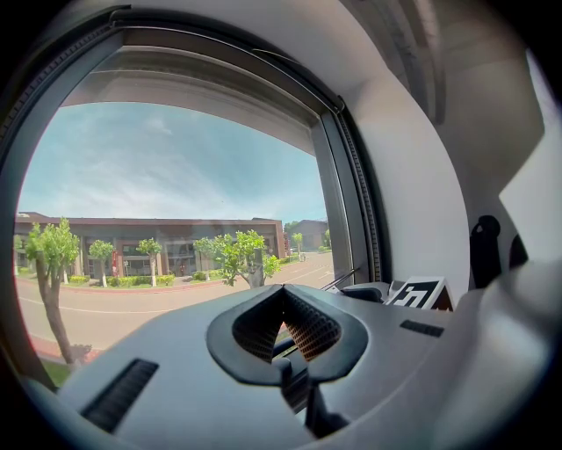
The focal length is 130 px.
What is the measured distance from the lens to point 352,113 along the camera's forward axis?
1.246 ft

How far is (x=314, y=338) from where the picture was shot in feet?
0.228

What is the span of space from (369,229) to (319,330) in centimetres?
38.4

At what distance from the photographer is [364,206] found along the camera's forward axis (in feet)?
1.211

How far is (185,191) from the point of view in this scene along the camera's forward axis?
0.272 meters

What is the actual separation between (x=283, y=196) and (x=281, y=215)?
0.212 ft

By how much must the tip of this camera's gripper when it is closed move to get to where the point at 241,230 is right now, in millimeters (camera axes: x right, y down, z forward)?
(-116, -32, 233)

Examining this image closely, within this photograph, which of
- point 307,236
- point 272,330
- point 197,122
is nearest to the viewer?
point 272,330

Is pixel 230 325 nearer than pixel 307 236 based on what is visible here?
Yes

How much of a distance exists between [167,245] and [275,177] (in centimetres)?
35.4

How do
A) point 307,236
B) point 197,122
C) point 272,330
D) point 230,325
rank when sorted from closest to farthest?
point 230,325, point 272,330, point 197,122, point 307,236

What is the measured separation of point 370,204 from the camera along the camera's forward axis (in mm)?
360

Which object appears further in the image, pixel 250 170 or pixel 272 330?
pixel 250 170

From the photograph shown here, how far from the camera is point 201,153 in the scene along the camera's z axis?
0.290 metres

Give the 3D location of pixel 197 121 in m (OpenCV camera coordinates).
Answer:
(-0.234, -0.277, 0.274)

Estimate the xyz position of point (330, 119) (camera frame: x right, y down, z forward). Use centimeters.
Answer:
(18.9, -41.0, 42.9)

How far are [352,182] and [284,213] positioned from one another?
245mm

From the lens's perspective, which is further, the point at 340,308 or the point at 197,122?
the point at 197,122

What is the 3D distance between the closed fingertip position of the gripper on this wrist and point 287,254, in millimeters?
300

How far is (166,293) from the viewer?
22.7 centimetres

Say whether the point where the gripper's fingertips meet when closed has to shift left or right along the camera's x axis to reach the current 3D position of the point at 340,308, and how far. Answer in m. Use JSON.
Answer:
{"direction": "right", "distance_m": 0.025}

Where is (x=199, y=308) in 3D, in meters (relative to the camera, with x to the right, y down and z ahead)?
(-0.048, 0.050, 0.062)

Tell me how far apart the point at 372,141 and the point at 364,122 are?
82 millimetres

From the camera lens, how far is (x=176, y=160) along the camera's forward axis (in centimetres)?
25.4

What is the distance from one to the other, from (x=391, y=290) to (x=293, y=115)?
62.7 centimetres

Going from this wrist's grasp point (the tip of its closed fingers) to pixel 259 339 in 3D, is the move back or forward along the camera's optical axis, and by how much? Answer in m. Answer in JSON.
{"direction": "back", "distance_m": 0.038}

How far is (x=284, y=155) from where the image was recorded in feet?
1.437
